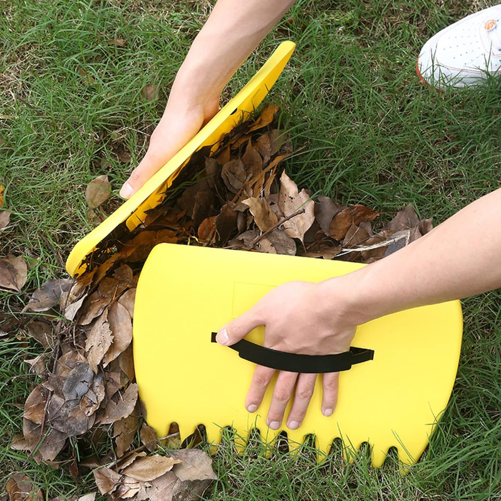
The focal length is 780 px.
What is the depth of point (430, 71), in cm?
106.3
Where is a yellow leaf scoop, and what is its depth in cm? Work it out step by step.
Pixel: (226, 376)
Edges: (136, 321), (449, 394)
Size in the image = sqrt((449 - 136)**2 + (394 - 321)**2) = 321 px
Real size ~ 35.0 cm
Distance = focal length * real size / size in the image = 780 * 35.0 / 321 = 85.0 cm
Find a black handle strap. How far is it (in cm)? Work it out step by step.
Pixel: (299, 359)
Edges: (210, 341), (372, 359)
Size in the image = sqrt((372 - 210)**2 + (359 - 341)**2) = 163 px
Real size ~ 16.9 cm
Distance = focal length * real size / size in the image = 780 * 16.9 / 163 = 80.9 cm
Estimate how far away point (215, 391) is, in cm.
85.5
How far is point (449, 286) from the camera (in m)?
0.673
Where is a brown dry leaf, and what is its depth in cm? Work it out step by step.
Pixel: (294, 205)
Edges: (284, 171), (302, 241)
Size in the image = sqrt((302 - 284)**2 + (241 - 171)**2) = 72 px
Real size ~ 8.8 cm
Distance = focal length * real size / size in the image = 780 * 8.8 / 72 = 95.3 cm
